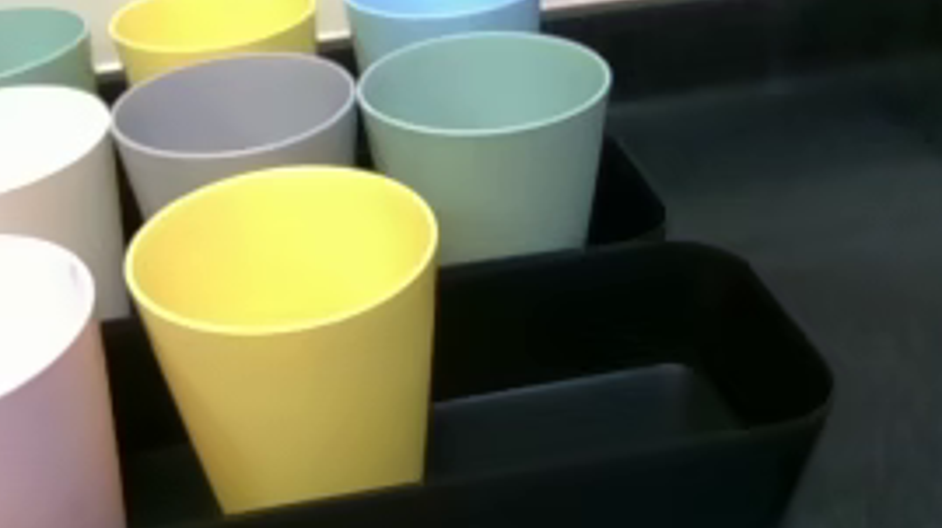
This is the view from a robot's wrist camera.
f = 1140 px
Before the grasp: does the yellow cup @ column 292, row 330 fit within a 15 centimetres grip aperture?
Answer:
Yes
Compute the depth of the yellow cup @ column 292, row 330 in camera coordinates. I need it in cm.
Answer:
I'd say 24.6 centimetres.
